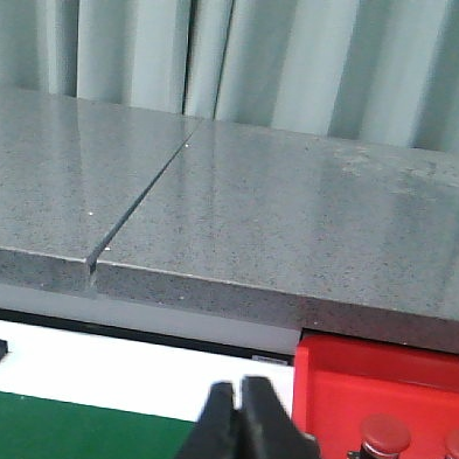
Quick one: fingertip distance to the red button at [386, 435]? About 34.4 cm.
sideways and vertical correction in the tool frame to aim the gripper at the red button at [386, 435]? 10.6 cm right, 19.7 cm down.
